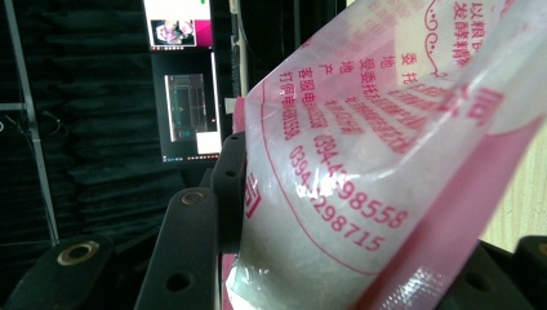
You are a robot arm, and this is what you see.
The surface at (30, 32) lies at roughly 232 cm from the camera.
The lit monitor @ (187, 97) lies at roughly 210 cm from the camera.
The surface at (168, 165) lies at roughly 219 cm from the camera.
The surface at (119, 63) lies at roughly 245 cm from the camera.
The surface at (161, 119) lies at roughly 212 cm from the camera.
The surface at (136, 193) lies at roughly 268 cm from the camera.
